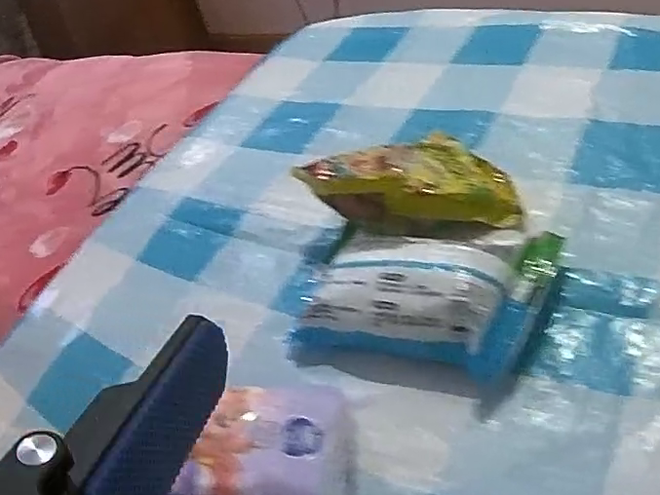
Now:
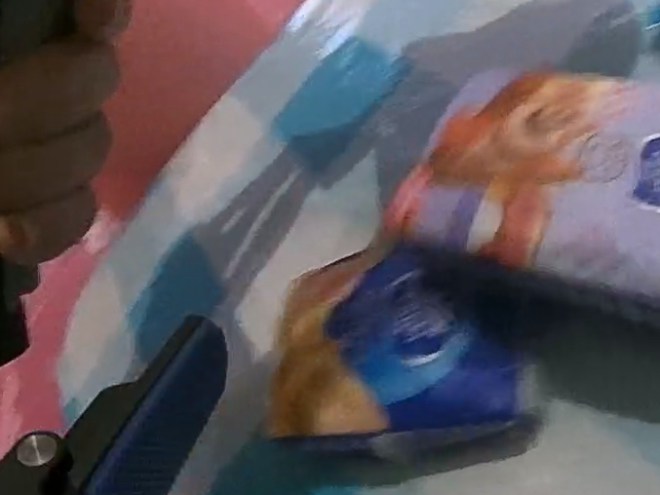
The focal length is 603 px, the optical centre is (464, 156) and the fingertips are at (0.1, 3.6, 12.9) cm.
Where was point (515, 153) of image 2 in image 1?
[213, 437]
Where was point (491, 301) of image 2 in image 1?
out of view
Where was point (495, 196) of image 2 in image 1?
[205, 461]
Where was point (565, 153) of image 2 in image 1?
[242, 434]
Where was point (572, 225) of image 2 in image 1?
[254, 474]
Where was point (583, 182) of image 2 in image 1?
[255, 449]
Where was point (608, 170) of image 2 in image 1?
[268, 440]
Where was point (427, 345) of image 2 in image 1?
out of view
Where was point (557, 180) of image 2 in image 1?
[240, 450]
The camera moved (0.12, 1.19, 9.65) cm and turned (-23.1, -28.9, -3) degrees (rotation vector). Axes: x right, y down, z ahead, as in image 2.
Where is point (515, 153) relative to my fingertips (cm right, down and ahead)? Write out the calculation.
Match in image 1: (213, 437)
Lens distortion: too large to triangulate
Estimated depth ≈ 12.9 cm
Right of the camera = (x − centre x) × depth / focal length = (515 − 464) × 12.9 / 603 = 1.1 cm
Down from the camera = (y − centre y) × depth / focal length = (153 − 156) × 12.9 / 603 = -0.1 cm
From the fingertips = (right, down, depth) − fingertips = (1.1, -0.1, 12.9) − (0.1, 3.6, 12.9) = (1.0, -3.7, 0.0) cm
Between the fingers? no
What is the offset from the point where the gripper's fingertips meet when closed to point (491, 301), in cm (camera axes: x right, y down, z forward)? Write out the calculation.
Match in image 1: out of view, so can't triangulate
Estimated depth ≈ 13.9 cm
Right of the camera = (x − centre x) × depth / focal length = (491 − 464) × 13.9 / 603 = 0.6 cm
Down from the camera = (y − centre y) × depth / focal length = (301 − 156) × 13.9 / 603 = 3.3 cm
From the fingertips = (right, down, depth) − fingertips = (0.6, 3.3, 13.9) − (0.1, 3.6, 12.9) = (0.5, -0.3, 1.0) cm
Between the fingers? maybe
